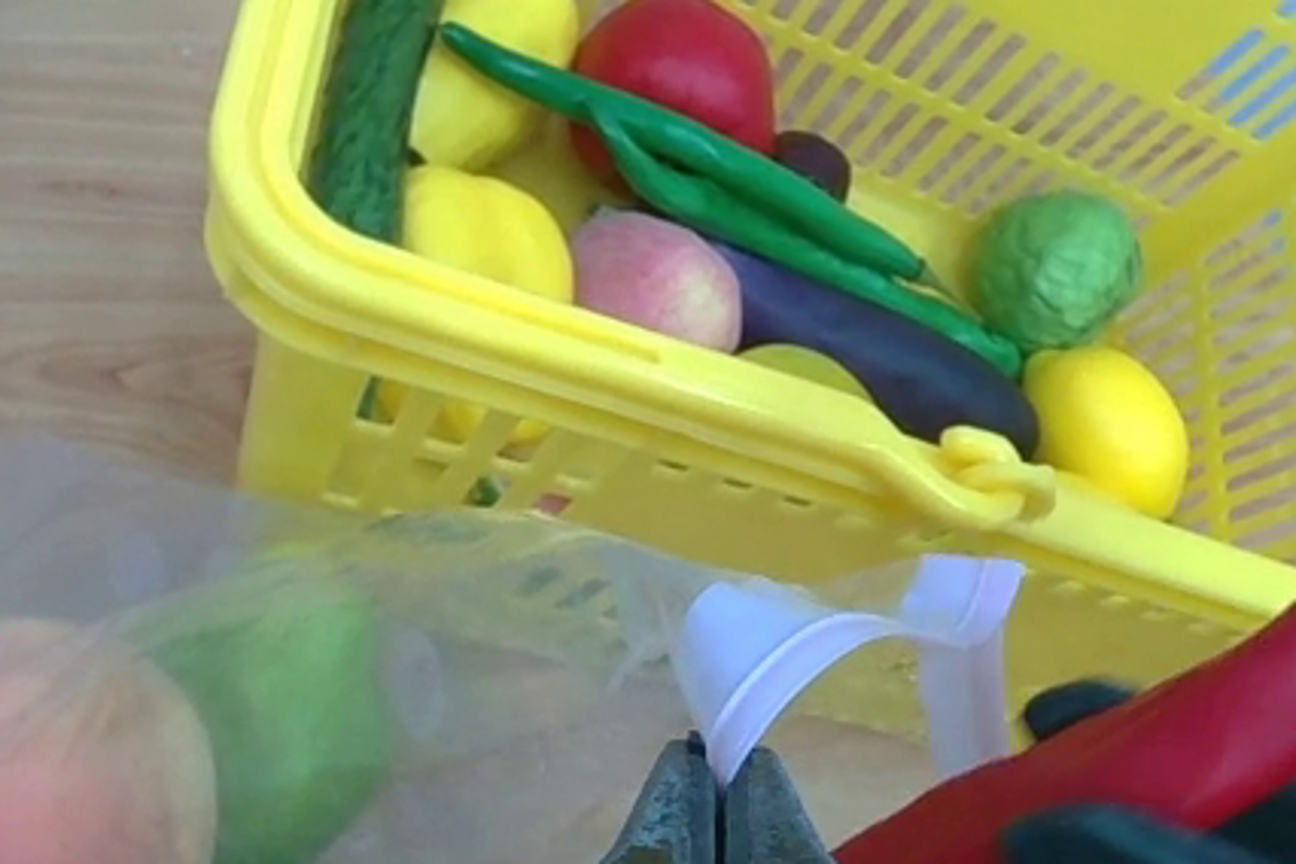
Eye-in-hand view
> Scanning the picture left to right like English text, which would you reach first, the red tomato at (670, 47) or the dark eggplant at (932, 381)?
the red tomato
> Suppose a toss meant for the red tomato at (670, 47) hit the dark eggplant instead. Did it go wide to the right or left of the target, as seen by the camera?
right
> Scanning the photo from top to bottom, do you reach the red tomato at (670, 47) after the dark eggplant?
no
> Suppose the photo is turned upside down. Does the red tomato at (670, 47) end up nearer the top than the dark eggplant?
no
